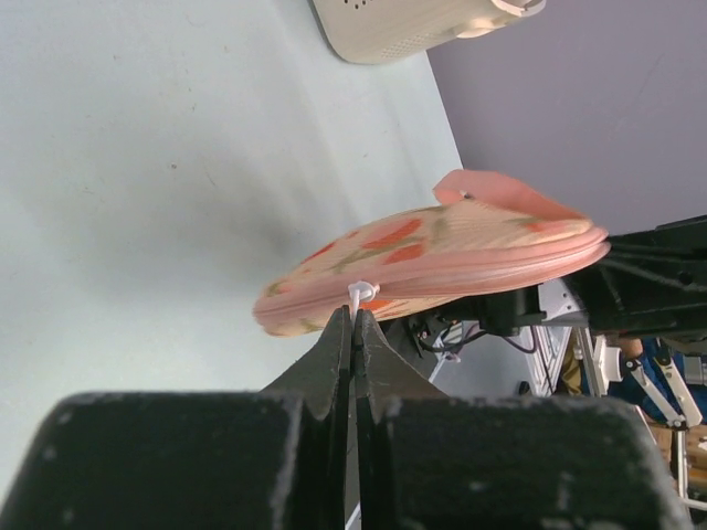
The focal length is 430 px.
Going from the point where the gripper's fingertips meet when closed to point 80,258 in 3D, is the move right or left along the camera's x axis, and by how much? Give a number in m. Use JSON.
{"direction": "left", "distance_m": 0.182}

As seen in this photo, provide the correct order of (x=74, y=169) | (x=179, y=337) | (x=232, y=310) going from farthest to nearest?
(x=232, y=310) > (x=179, y=337) > (x=74, y=169)

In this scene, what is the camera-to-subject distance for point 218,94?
39.3 centimetres

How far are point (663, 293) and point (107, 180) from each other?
384 mm

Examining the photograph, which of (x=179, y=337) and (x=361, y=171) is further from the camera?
(x=361, y=171)

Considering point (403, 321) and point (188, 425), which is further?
point (403, 321)

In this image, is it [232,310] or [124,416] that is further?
[232,310]

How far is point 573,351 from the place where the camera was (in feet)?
4.455

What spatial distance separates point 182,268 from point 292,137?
7.44 inches

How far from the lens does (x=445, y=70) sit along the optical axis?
30.49 inches

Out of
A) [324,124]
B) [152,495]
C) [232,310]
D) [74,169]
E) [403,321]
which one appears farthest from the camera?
[403,321]

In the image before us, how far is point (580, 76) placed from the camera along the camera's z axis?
0.680m

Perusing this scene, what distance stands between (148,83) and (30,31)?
7.6 centimetres

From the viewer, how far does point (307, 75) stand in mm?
486

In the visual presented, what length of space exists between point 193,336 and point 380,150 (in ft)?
1.159

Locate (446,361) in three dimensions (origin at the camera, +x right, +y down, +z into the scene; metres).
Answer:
(0.151, 0.164, 0.672)

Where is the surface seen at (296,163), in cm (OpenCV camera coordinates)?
(-5.7, -9.9, 45.9)

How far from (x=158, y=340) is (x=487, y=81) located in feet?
2.230

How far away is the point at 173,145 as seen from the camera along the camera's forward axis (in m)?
0.356

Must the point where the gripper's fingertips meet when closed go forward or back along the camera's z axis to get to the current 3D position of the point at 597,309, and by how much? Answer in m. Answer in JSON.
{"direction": "forward", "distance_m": 0.141}

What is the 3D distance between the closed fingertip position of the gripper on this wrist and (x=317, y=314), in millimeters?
25

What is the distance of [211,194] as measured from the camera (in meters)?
0.377

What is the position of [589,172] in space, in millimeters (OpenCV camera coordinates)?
(416, -145, 744)

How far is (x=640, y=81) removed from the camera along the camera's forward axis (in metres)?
0.644

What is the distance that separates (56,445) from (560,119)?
826 millimetres

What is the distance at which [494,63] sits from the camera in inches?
28.81

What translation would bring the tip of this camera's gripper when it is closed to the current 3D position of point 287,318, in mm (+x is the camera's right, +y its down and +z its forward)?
(-24, 7, 26)
